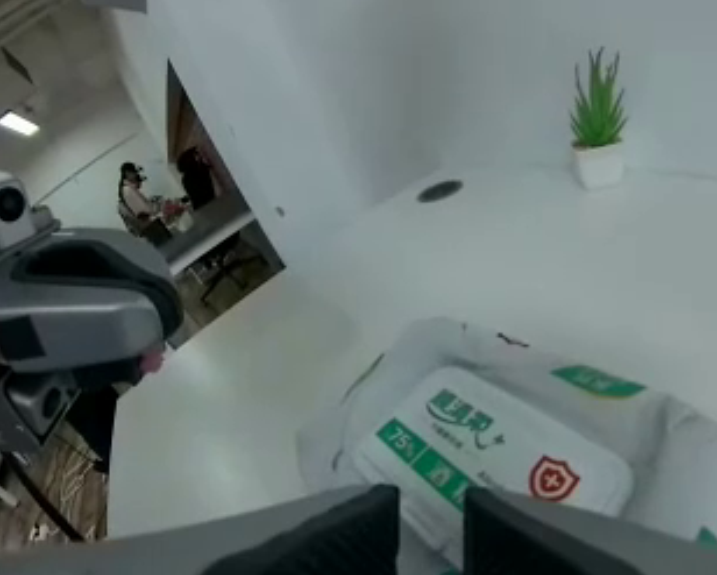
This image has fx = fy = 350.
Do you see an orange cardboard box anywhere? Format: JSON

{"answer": false}

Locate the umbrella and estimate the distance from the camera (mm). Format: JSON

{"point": null, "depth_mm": null}

What's the depth to the spot at pixel 543,91 (mm)? Format: JSON

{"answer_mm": 350}

Find the pack. Give the pixel, then the depth in mm. Format: JSON

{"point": [641, 420], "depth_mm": 100}

